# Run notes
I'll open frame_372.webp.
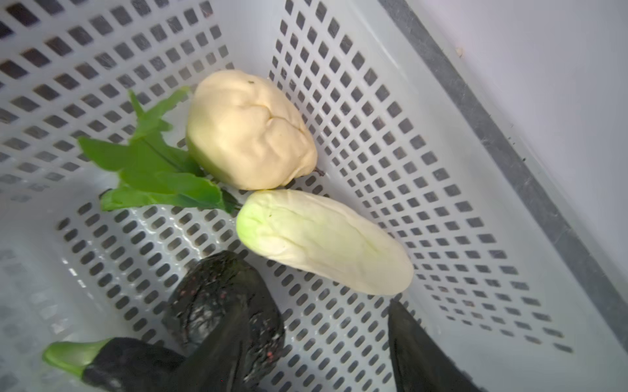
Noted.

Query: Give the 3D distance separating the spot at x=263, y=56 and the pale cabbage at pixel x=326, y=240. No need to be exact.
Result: about 143 mm
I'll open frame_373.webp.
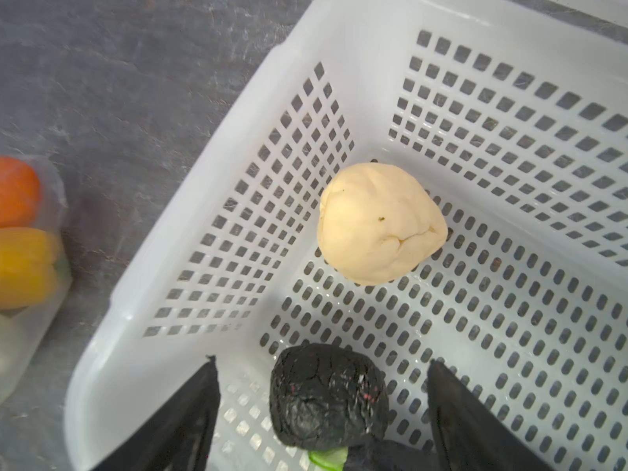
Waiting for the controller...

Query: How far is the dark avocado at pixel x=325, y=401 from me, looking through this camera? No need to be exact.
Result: about 147 mm
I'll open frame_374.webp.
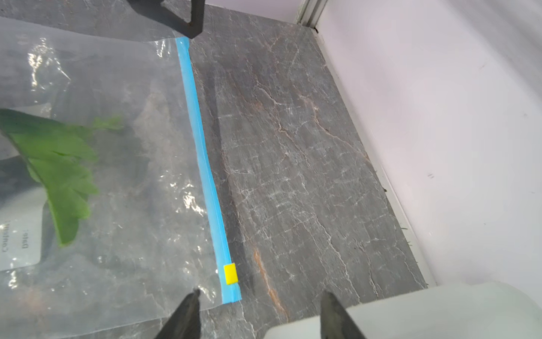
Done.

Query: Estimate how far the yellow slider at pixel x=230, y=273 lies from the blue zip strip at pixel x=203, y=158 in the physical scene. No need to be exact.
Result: about 114 mm
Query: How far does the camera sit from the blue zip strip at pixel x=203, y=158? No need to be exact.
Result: about 268 mm
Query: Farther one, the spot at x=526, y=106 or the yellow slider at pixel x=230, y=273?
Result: the spot at x=526, y=106
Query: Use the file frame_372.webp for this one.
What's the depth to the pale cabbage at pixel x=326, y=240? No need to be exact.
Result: about 147 mm
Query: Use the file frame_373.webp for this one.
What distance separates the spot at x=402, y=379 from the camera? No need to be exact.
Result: about 195 mm
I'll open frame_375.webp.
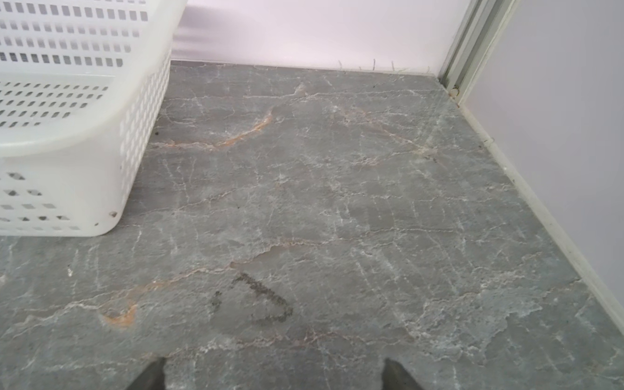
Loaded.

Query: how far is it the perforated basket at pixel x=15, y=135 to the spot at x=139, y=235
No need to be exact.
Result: about 106 mm
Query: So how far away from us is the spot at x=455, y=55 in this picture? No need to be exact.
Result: about 452 mm
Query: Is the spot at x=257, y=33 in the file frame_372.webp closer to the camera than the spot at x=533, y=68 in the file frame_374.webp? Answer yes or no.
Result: yes
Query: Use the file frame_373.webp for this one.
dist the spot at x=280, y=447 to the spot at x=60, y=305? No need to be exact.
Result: about 244 mm
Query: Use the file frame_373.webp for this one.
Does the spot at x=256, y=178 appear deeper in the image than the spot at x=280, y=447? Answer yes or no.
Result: no
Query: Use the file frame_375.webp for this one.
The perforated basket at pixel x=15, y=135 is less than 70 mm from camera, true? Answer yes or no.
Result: no
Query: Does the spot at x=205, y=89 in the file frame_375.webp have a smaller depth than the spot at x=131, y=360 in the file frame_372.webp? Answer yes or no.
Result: no
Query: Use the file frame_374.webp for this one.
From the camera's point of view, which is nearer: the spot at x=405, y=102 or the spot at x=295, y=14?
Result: the spot at x=405, y=102
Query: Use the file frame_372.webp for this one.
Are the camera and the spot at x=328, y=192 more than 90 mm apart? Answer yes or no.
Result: yes
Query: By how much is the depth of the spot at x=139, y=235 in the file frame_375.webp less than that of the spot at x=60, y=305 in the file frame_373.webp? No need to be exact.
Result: 63 mm
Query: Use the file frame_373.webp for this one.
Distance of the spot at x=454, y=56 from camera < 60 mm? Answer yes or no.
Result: no
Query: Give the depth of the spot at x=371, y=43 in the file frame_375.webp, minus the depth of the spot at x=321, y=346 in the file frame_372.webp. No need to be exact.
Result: 255 mm
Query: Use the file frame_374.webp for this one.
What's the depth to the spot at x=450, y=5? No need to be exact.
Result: about 309 mm
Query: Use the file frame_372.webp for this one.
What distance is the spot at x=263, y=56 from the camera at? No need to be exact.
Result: about 176 mm
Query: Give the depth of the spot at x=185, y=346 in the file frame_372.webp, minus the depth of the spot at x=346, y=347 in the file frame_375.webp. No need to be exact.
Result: -58 mm
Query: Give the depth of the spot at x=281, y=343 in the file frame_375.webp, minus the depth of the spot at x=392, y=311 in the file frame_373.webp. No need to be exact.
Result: -27 mm
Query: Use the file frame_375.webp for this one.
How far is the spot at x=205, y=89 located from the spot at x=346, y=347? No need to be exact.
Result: about 273 mm
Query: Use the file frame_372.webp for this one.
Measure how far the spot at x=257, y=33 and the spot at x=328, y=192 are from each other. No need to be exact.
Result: about 126 mm
